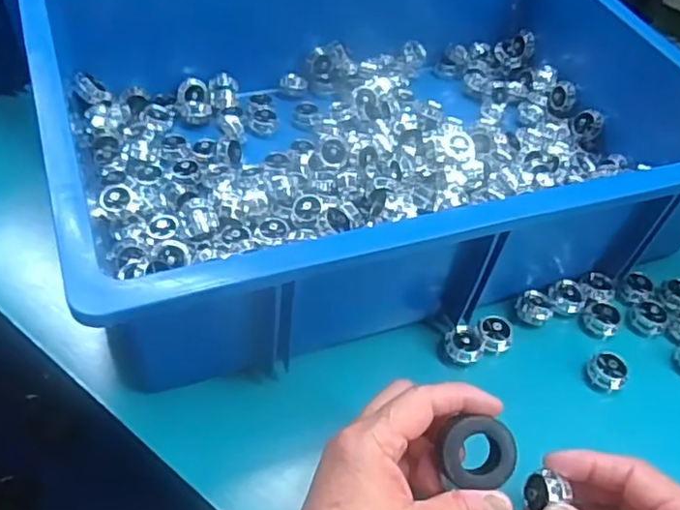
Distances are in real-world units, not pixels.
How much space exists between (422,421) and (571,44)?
43.8cm

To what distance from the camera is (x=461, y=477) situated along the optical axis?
12.27 inches

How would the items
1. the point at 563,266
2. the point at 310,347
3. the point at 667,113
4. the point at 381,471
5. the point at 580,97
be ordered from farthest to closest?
the point at 580,97
the point at 667,113
the point at 563,266
the point at 310,347
the point at 381,471

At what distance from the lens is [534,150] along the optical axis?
537 millimetres

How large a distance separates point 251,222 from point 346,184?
0.075 metres

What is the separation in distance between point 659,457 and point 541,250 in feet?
0.496

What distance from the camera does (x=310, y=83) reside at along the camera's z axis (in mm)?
585

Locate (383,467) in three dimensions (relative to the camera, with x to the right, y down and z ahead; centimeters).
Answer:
(2.0, 9.6, 28.8)

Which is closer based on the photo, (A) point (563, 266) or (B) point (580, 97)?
(A) point (563, 266)

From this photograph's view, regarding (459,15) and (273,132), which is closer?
(273,132)

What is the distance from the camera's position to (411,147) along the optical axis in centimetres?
51.6

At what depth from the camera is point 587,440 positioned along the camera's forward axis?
0.416m

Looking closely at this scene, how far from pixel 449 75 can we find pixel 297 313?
1.253 feet

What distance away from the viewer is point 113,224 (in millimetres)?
436

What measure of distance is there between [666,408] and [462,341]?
140mm

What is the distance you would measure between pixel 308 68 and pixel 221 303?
333 mm

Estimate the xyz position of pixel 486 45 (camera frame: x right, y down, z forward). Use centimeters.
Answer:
(14.5, -20.8, 65.2)

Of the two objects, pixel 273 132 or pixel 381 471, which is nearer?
pixel 381 471

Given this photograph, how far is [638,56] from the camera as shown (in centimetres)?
53.0

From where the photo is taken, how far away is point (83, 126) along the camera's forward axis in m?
0.496

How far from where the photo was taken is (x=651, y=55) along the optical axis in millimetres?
518

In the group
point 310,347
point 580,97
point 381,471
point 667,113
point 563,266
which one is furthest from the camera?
point 580,97

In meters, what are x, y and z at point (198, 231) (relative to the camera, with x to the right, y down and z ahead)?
(-0.093, -0.015, 0.422)
